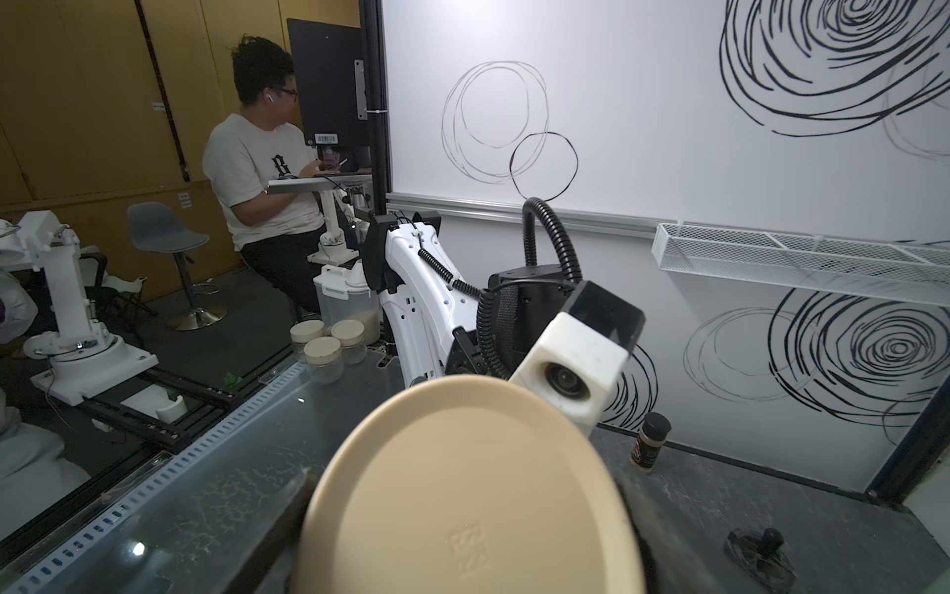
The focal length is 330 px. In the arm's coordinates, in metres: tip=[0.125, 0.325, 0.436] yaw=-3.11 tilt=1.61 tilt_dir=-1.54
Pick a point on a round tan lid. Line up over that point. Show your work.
Round tan lid: at (466, 496)
Spot straight below the gripper: (467, 485)
Offset right in the picture ≈ 0.000 m
Offset up in the picture ≈ -0.014 m
Picture right, in the arm's axes = (cos(yaw), sin(yaw)) = (cos(-3.11), sin(-3.11)) = (-1.000, -0.032)
Picture up, in the arm's axes = (-sin(yaw), cos(yaw)) = (0.032, -1.000)
Move = offset right × picture right + offset up × picture up = 0.000 × (-1.000, -0.032) + (-0.014) × (0.032, -1.000) = (0.000, 0.014) m
New position = tip + move = (0.125, 0.325) + (0.000, 0.014) = (0.125, 0.339) m
Length of the move = √(0.000² + 0.014²) = 0.014 m
Lined up before moving (within 0.02 m)? 0.014 < 0.02, so yes
